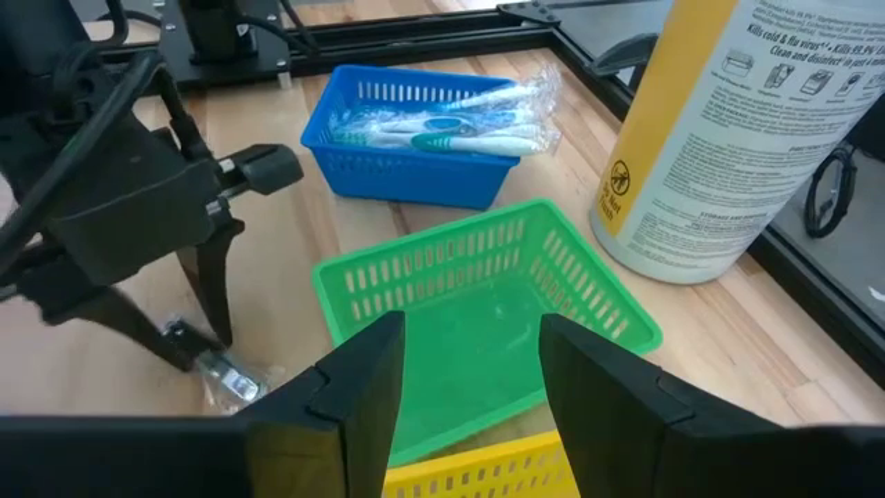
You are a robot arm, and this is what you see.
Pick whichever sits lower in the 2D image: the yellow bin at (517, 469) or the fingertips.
the yellow bin at (517, 469)

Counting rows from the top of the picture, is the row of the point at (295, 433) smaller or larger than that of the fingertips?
larger

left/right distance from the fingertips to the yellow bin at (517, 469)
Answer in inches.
right 0.9

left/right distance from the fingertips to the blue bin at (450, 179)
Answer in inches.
left 0.1

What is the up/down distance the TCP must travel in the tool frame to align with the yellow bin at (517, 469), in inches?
down 4.0

